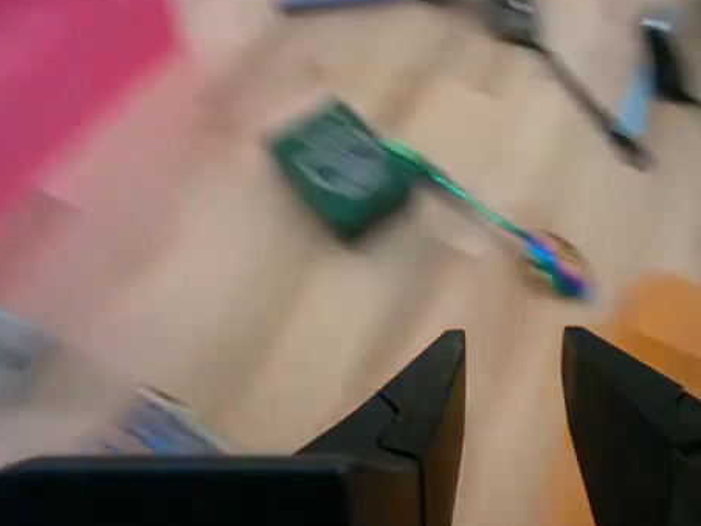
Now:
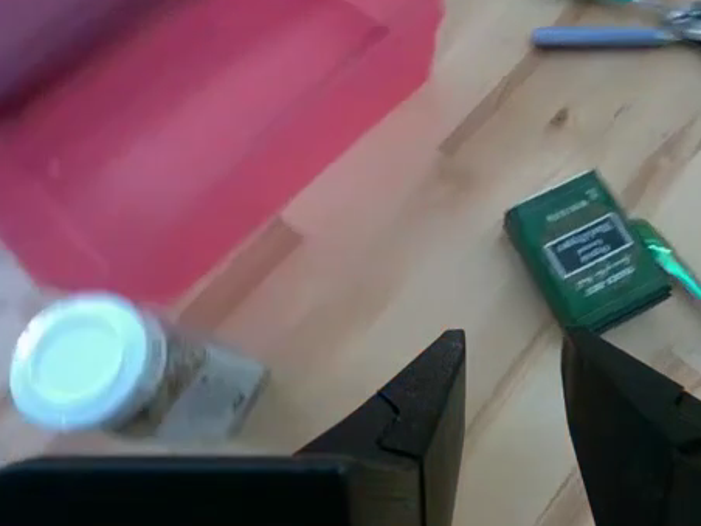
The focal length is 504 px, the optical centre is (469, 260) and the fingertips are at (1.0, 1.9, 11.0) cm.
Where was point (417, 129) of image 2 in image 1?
[175, 92]
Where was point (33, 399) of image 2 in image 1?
out of view
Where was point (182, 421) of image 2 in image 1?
out of view
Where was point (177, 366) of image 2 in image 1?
out of view
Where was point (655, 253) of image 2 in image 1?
[407, 162]
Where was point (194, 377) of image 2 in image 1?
out of view
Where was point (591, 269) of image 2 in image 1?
[350, 178]
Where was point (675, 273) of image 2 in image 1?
[428, 176]
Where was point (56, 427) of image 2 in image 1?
out of view
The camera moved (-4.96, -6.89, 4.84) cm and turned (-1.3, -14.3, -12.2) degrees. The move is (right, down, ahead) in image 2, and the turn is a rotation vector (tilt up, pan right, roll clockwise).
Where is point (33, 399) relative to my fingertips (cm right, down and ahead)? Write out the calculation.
Match in image 1: out of view, so can't triangulate
Depth by eye ≈ 16.3 cm
Right of the camera ≈ -14.3 cm
Down from the camera ≈ 4.6 cm
From the fingertips = (right, down, depth) - fingertips = (-14.3, 4.6, 16.3) - (1.0, 1.9, 11.0) = (-15.3, 2.7, 5.3) cm
Between the fingers? no
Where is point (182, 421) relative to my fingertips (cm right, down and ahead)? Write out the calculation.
Match in image 1: out of view, so can't triangulate
Depth by eye ≈ 20.5 cm
Right of the camera = (x - centre x) · depth / focal length = (182 - 469) · 20.5 / 504 = -11.7 cm
Down from the camera = (y - centre y) · depth / focal length = (421 - 260) · 20.5 / 504 = 6.5 cm
From the fingertips = (right, down, depth) - fingertips = (-11.7, 6.5, 20.5) - (1.0, 1.9, 11.0) = (-12.7, 4.6, 9.5) cm
Between the fingers? no
